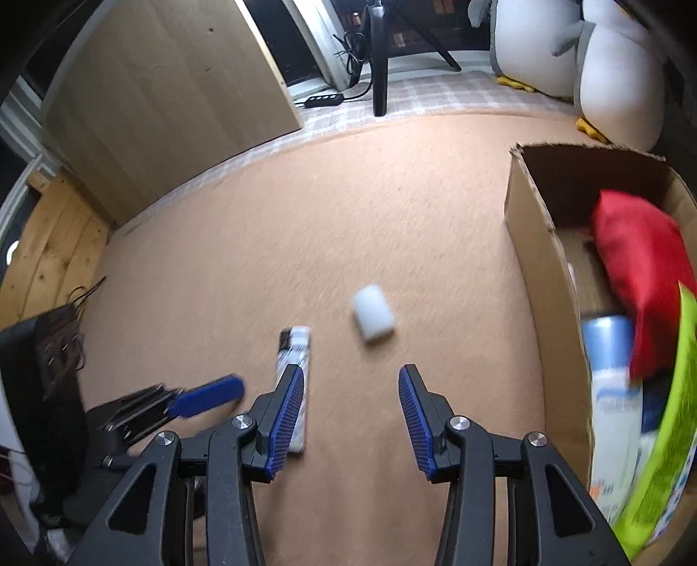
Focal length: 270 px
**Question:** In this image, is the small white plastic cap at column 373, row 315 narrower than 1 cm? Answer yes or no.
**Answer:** no

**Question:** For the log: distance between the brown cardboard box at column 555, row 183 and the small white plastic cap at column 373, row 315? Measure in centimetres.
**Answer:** 15.6 cm

